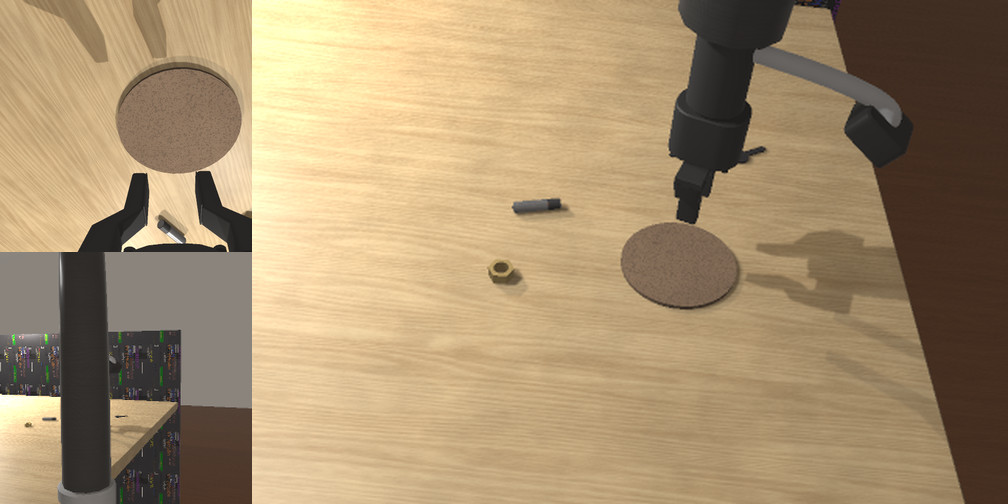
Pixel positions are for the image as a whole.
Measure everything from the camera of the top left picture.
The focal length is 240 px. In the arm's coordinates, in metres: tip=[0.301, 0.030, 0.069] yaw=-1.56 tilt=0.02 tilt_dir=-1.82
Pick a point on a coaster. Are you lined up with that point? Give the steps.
Coaster: at (179, 120)
Where the gripper would land: (168, 128)
Offset right in the image ~ 0.009 m
Offset up in the image ~ 0.007 m
Image right, in the arm's axes = (cos(yaw), sin(yaw)) = (cos(-1.56), sin(-1.56)) = (0.011, -1.000)
Image up, in the arm's axes = (-sin(yaw), cos(yaw)) = (1.000, 0.011)
Move = offset right * image right + offset up * image up = 0.009 * (0.011, -1.000) + 0.007 * (1.000, 0.011) = (0.007, -0.009) m
New position = tip + move = (0.301, 0.030) + (0.007, -0.009) = (0.308, 0.021) m
Distance to move = sqrt(0.007**2 + (-0.009)**2) = 0.011 m
Lined up (within 0.02 m)? 0.011 < 0.02, so yes
